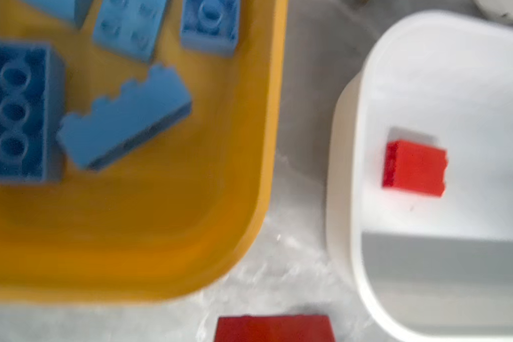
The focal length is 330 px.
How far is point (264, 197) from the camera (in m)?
0.149
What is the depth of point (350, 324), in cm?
22.5
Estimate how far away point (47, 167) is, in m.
0.165
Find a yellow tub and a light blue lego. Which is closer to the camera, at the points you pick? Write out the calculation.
Yellow tub: at (139, 231), depth ≈ 19.3 cm
Light blue lego: at (122, 123), depth ≈ 16.5 cm
Comparison: 16.5 < 19.3
Closer: light blue lego
